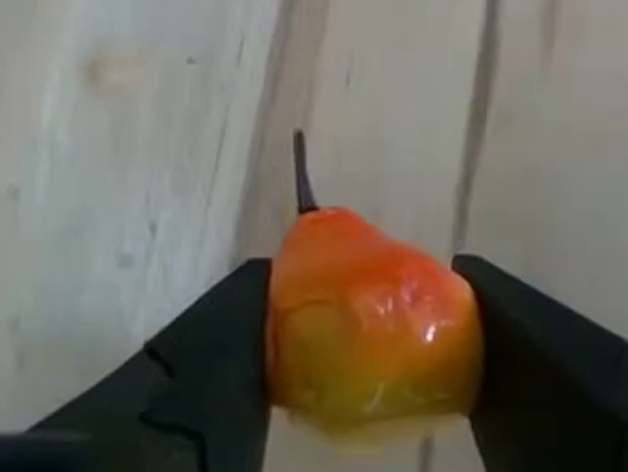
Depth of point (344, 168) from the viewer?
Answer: 14.2 cm
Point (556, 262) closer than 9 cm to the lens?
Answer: no
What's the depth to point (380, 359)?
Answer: 8.5 cm
